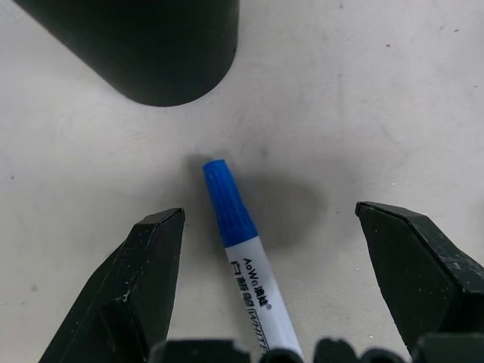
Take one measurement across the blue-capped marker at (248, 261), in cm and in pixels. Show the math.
Physical size ≈ 1.3 cm
Endpoints: (232, 268), (265, 255)
Size in the image = √((265 - 232)² + (268 - 255)²) = 35 px
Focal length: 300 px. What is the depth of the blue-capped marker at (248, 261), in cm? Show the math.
Distance = focal length × physical size / size in the image = 300 × 1.3 / 35 = 11.1 cm
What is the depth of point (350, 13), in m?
0.14
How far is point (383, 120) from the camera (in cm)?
13.1
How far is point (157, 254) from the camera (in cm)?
7.4
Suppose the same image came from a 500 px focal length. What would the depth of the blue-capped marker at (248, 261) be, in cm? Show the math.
Distance = focal length × physical size / size in the image = 500 × 1.3 / 35 = 18.6 cm
